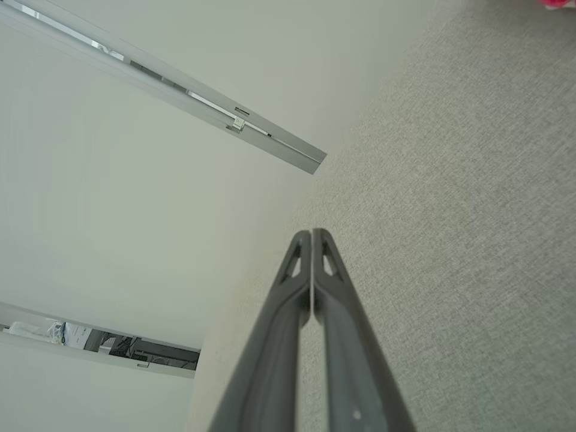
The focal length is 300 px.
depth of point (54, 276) ~1047 millimeters.
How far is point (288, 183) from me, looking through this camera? ~860 millimeters.
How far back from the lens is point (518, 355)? ~131 millimeters.
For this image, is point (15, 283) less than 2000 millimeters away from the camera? Yep.
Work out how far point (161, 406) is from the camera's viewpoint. ~1001 millimeters.
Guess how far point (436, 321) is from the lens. ~172 millimeters.
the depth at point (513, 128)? ~171 millimeters.
